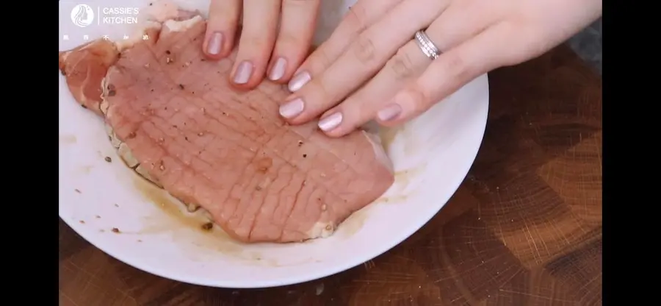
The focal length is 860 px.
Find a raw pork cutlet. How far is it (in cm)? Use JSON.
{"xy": [222, 137], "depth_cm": 49.1}
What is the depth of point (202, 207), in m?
0.478
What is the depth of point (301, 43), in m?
0.505
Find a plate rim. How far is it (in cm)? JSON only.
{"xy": [313, 274], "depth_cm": 43.4}
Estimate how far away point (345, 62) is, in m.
0.497
